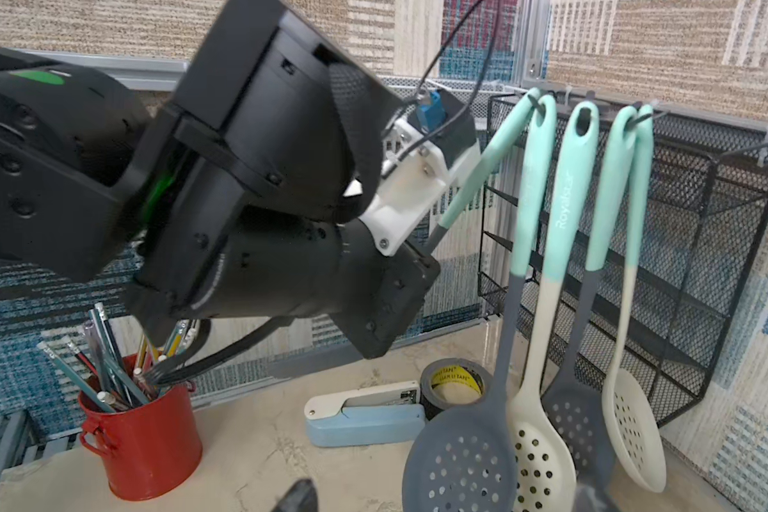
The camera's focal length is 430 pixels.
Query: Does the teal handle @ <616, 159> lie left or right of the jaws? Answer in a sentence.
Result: Pretty sure it's right.
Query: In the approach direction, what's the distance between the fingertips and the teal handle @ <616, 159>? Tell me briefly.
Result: Around 20.9 centimeters forward.
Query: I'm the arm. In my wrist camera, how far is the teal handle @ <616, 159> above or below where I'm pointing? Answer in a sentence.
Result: Jog 2.1 centimeters up.
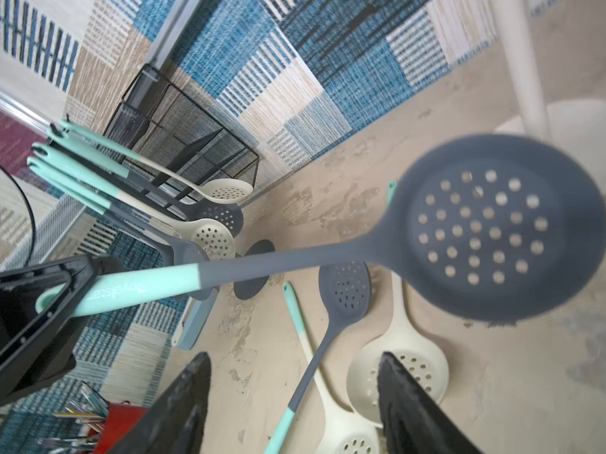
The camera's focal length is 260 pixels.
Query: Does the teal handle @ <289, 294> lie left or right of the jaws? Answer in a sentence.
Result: Pretty sure it's left.
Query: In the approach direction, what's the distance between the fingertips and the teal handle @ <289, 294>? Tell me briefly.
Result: Around 29.4 centimeters forward.
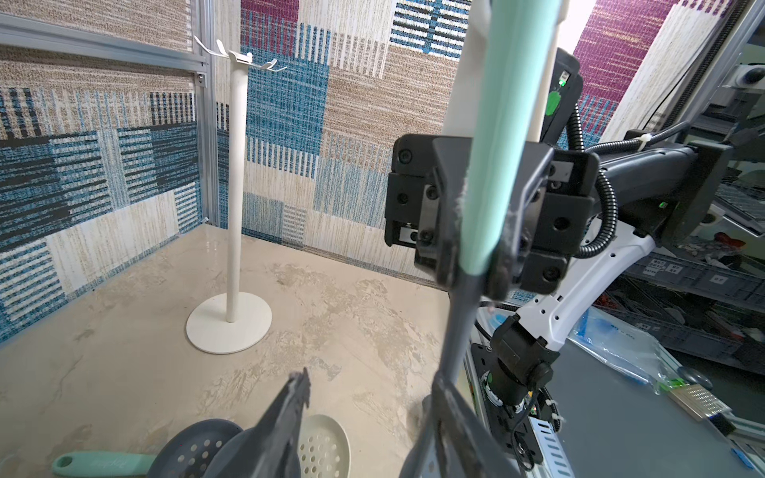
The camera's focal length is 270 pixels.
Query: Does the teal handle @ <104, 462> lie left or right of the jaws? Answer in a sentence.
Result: Pretty sure it's left.
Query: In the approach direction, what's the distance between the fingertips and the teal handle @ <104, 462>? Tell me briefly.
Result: Around 9.1 centimeters forward.
